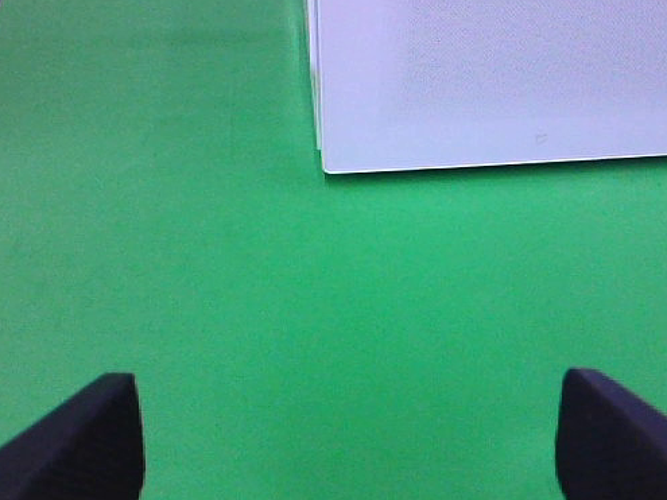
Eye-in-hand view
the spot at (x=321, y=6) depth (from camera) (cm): 42
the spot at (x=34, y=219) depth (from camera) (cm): 53
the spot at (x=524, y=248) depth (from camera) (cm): 48
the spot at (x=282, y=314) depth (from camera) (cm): 45
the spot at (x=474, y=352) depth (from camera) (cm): 42
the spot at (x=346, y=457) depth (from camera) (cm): 38
